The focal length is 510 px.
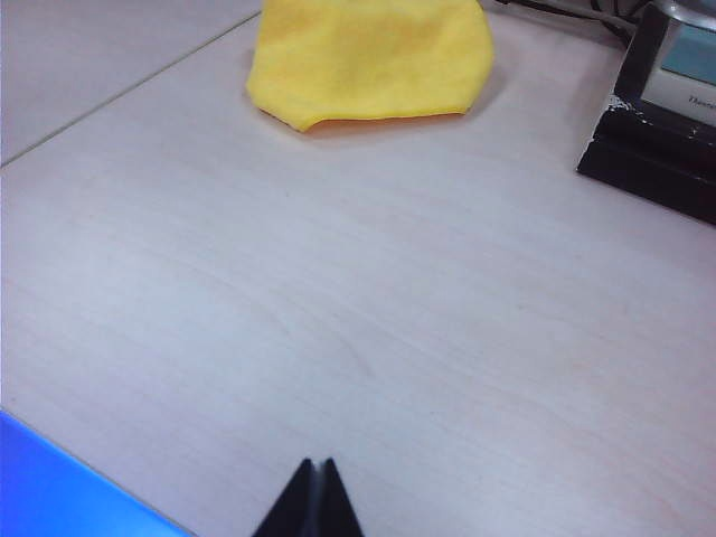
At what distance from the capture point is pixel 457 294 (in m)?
0.29

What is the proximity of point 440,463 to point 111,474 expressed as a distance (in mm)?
137

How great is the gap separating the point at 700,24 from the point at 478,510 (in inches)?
12.80

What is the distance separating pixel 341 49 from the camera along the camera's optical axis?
383mm

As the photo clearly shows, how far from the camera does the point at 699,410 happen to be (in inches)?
10.06

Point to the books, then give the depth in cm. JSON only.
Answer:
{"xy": [660, 112], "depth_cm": 34.6}

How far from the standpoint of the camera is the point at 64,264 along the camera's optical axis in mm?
274

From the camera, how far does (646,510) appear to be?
22.0 cm

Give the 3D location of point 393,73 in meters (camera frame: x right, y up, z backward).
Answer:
(0.023, 0.153, -0.404)

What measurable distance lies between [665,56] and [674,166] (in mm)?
72

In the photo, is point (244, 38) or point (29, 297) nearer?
point (29, 297)

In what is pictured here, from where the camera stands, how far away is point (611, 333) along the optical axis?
28.1 centimetres

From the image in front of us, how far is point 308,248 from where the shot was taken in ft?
0.98

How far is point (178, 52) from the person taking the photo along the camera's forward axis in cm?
42.8

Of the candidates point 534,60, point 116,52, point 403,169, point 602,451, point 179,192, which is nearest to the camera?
point 602,451

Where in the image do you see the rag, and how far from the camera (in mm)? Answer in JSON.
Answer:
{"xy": [371, 58], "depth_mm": 396}

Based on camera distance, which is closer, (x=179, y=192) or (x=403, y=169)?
(x=179, y=192)

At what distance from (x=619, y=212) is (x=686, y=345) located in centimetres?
10.6

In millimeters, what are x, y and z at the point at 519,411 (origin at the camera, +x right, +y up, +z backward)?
(75, -69, -245)
